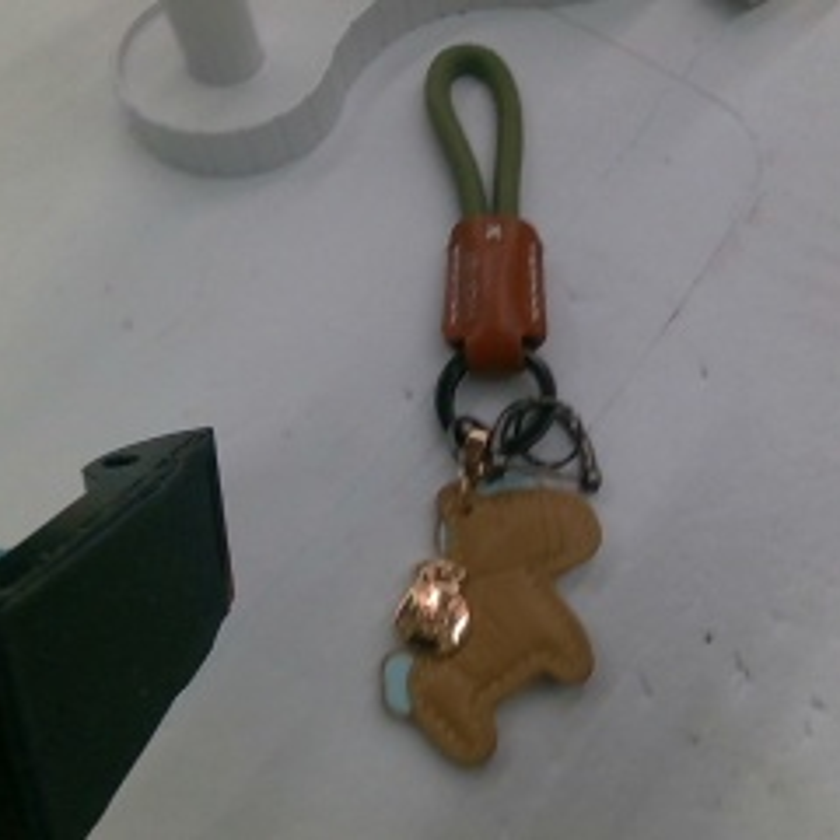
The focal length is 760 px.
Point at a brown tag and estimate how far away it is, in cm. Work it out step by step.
Location: (491, 292)
Endpoints: (446, 295), (544, 295)
Span in pixels = 544 − 446 = 98 px
Physical span ≈ 2.3 cm
Depth = focal length × physical span ÷ span in pixels = 760 × 2.3 ÷ 98 = 17.8 cm
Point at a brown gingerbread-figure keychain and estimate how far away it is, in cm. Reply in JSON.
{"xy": [488, 624], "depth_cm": 15.4}
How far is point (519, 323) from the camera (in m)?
0.175
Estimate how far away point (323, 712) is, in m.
0.152
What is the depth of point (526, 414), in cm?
17.3
